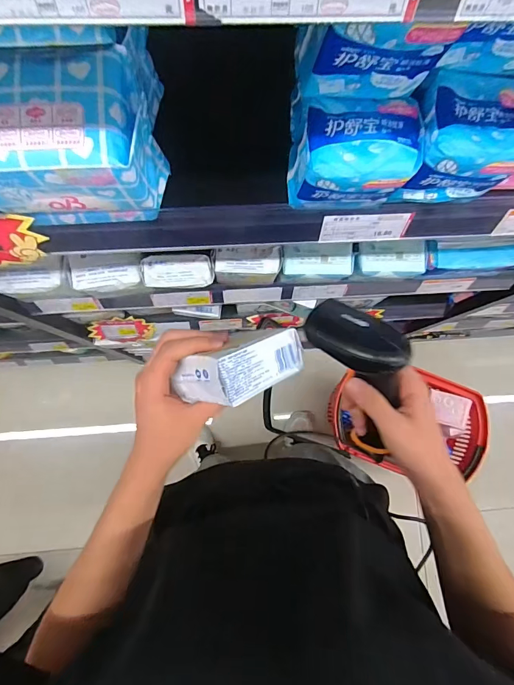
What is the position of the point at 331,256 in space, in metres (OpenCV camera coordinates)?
(0.114, -0.131, 0.577)

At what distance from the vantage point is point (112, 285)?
0.552m

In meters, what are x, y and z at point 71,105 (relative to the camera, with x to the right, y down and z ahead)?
(-0.131, -0.167, 0.267)

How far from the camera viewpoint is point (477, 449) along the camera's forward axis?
121.3 centimetres

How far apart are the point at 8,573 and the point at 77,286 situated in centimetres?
149.3

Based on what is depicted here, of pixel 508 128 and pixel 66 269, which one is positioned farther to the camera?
pixel 66 269

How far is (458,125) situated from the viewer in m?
0.302

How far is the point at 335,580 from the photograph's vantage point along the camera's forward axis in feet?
1.093

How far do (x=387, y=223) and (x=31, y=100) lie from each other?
0.333 meters

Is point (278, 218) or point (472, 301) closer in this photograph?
point (278, 218)

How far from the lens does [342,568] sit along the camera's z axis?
1.096ft

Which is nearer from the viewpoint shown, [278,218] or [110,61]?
[110,61]

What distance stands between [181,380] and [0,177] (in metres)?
0.213

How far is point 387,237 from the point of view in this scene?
42.6cm

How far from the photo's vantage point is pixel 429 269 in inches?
23.57

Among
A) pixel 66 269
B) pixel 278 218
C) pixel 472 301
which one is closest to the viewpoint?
pixel 278 218

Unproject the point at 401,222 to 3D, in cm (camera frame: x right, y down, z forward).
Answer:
(15.6, -12.9, 40.8)

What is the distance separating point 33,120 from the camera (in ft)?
0.870

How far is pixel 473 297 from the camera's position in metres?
0.864

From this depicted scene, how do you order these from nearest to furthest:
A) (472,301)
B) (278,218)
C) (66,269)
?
(278,218)
(66,269)
(472,301)

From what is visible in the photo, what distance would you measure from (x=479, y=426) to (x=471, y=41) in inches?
47.19

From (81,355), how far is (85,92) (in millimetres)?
1261

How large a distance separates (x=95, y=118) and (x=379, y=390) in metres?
0.323
